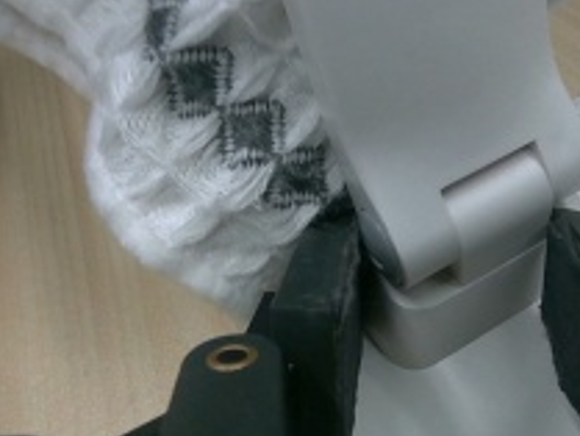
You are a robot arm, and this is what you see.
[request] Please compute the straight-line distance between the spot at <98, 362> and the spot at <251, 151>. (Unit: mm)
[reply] 68 millimeters
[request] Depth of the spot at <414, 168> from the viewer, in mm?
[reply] 87 millimeters
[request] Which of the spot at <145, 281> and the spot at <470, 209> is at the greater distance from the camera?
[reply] The spot at <145, 281>
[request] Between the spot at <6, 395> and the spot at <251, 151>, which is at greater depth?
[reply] The spot at <6, 395>
